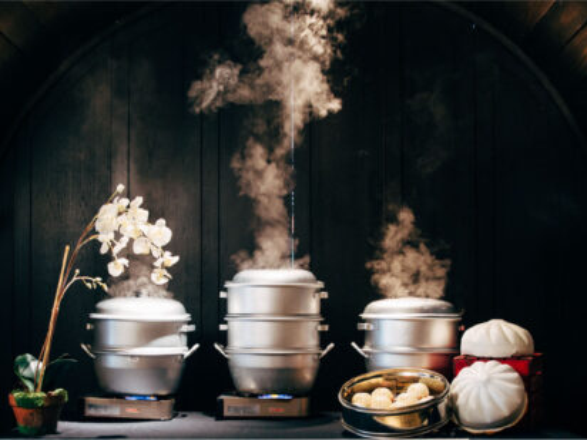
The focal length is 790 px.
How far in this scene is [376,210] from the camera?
15.3 ft

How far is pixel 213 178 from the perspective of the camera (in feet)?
15.5

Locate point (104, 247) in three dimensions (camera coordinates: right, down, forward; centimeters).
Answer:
(-93, 13, 386)

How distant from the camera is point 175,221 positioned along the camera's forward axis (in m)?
4.72

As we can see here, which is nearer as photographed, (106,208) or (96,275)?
(106,208)

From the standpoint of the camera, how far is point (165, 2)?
480cm

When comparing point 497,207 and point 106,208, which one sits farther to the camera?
point 497,207

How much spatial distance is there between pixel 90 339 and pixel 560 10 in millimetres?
3237

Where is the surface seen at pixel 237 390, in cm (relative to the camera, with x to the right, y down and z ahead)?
(-30, 90, 413)

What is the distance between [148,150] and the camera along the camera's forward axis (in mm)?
4773

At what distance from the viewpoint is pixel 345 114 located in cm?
473

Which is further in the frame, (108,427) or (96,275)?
(96,275)

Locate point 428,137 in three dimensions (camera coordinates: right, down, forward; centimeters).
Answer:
(80, -49, 469)

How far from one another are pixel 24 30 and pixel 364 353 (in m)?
2.57

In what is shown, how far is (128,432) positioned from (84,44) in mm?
2367

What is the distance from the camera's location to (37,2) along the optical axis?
4271 mm

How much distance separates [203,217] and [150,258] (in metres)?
0.40

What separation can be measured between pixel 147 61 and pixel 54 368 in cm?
198

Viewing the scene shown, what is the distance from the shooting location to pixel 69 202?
4.77 metres

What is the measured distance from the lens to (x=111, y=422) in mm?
4085

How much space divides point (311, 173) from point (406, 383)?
4.78ft
